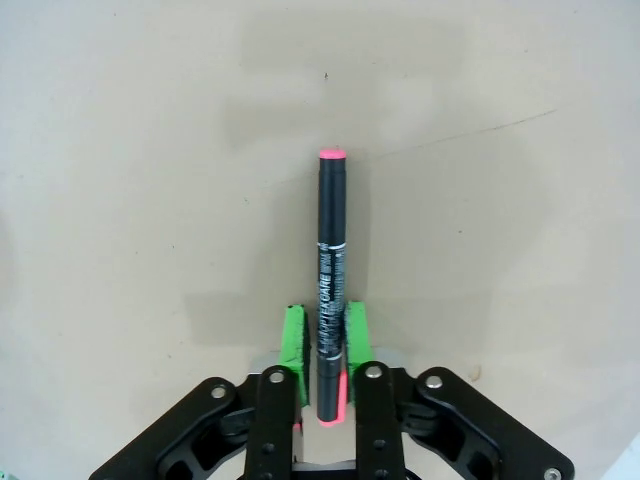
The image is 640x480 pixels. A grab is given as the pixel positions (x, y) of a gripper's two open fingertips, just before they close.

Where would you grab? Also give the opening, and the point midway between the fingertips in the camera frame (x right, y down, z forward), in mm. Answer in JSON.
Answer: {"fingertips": [[277, 235], [381, 224]], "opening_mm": 38, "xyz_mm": [3, -6, 130]}

